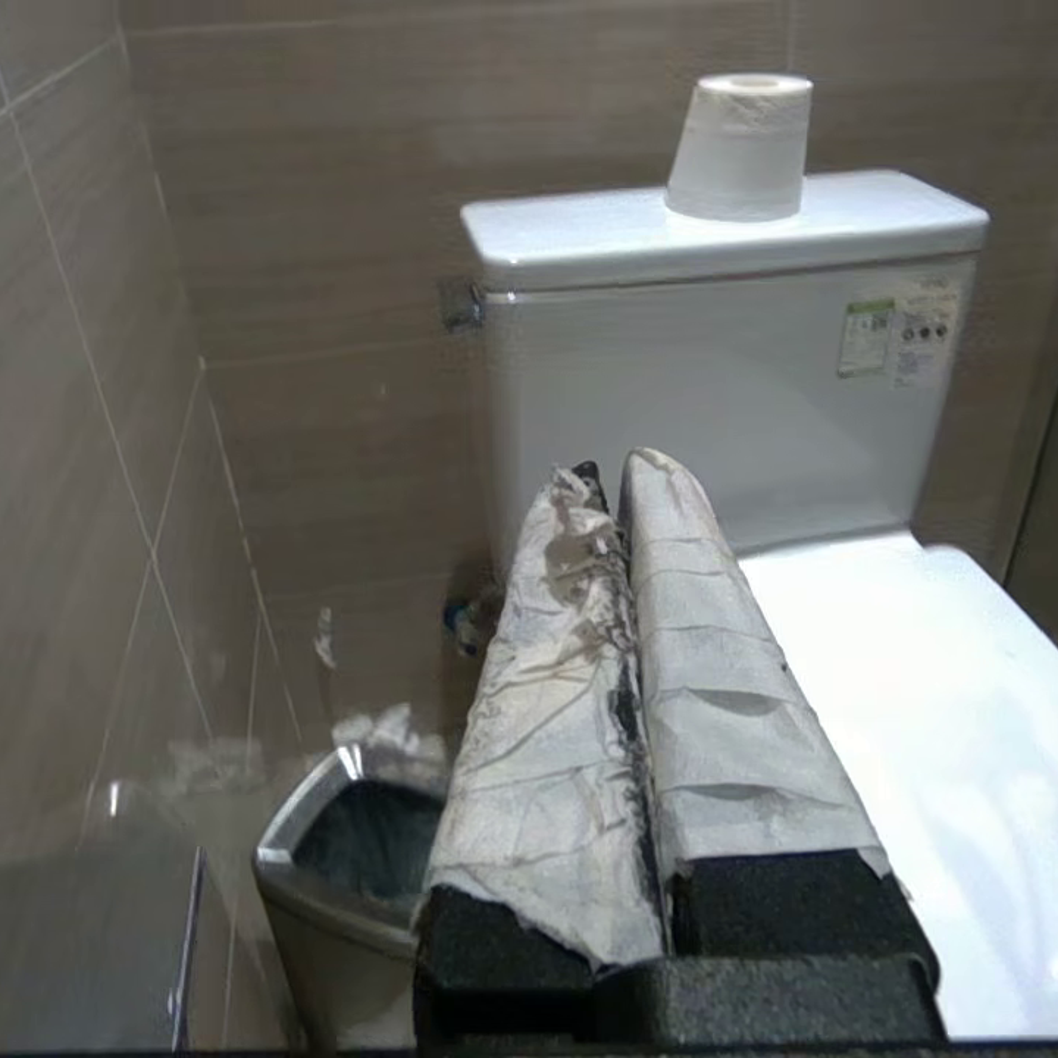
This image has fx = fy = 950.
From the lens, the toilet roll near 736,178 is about 30.4 inches away.
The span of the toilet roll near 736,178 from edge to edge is 4.0 inches.
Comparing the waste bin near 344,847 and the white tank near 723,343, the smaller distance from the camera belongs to the white tank.
